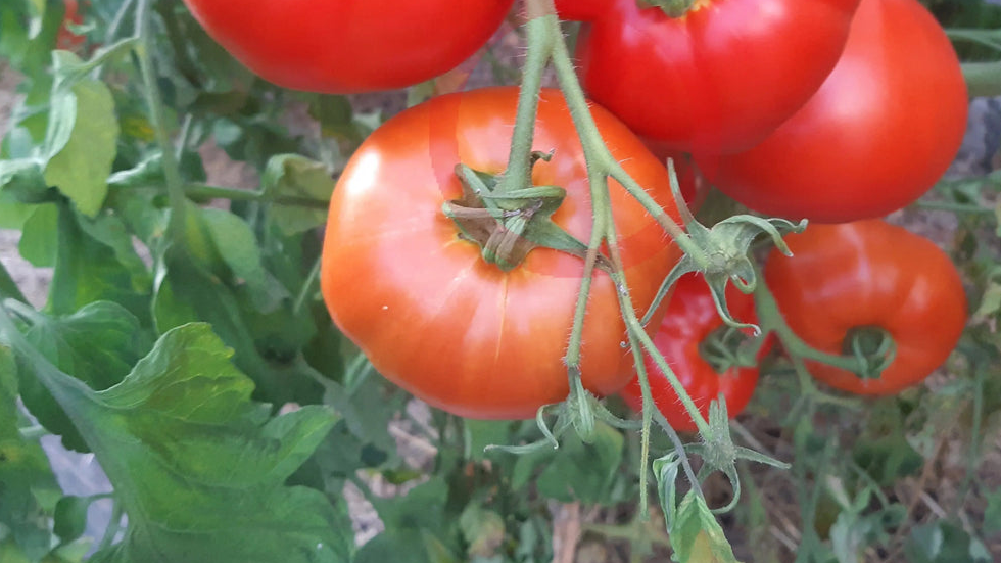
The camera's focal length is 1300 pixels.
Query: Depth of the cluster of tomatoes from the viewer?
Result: Looks like 27.0 cm.
